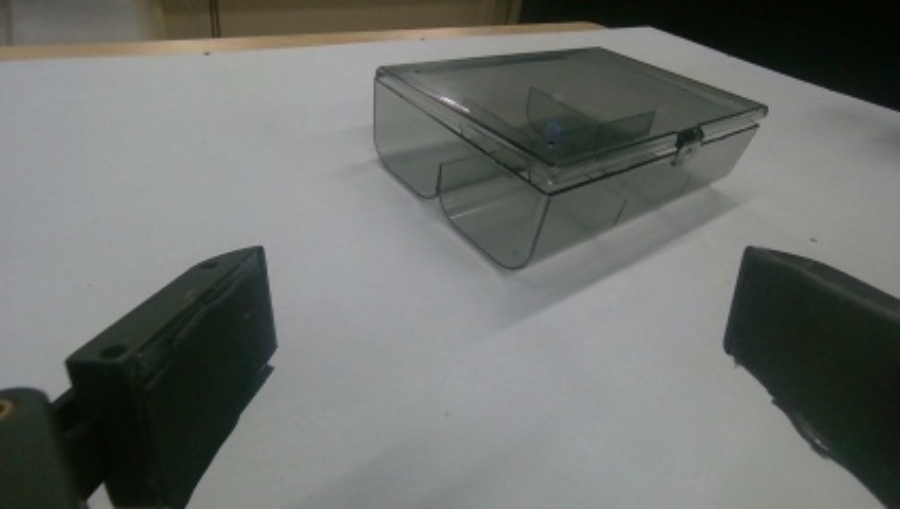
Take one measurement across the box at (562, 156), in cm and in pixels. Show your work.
Actual span ≈ 20.5 cm
Endpoints: (392, 172), (747, 140)
Apparent span = sqrt((747 - 392)^2 + (172 - 140)^2) = 356 px
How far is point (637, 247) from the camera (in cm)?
22.8
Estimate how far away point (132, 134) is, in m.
0.250
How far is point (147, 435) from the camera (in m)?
0.060
